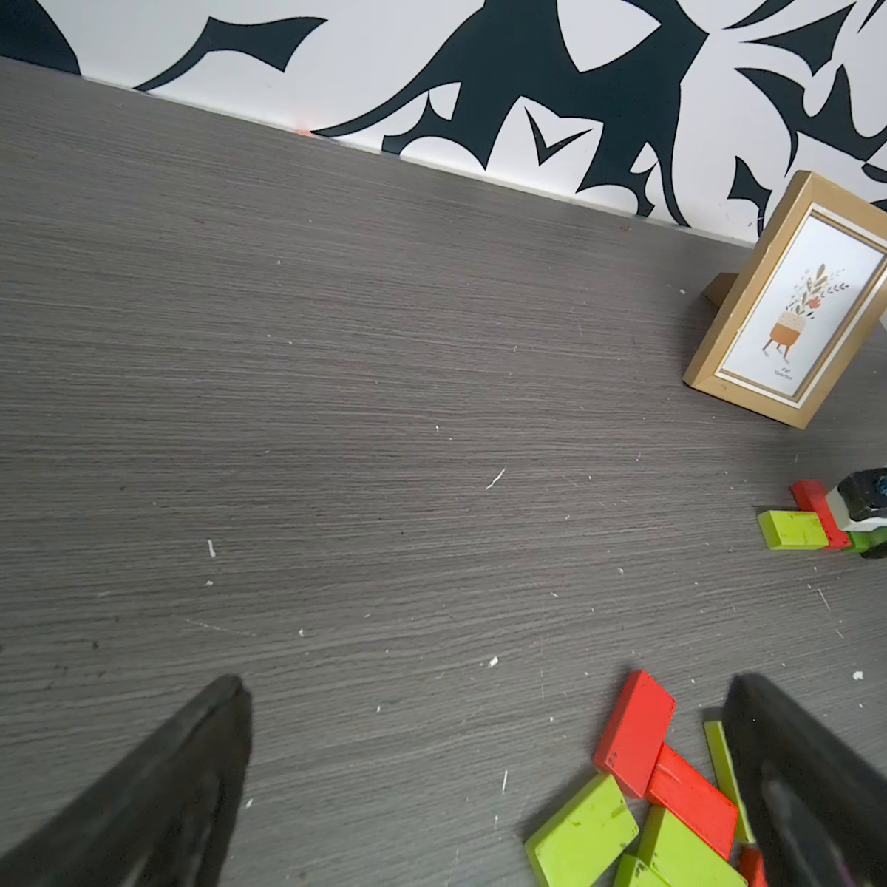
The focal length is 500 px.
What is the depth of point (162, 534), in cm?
27.5
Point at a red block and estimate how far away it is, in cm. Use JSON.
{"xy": [636, 731], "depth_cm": 30.1}
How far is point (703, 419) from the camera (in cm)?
48.4
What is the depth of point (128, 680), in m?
0.24
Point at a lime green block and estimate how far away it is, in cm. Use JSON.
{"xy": [592, 829], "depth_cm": 26.8}
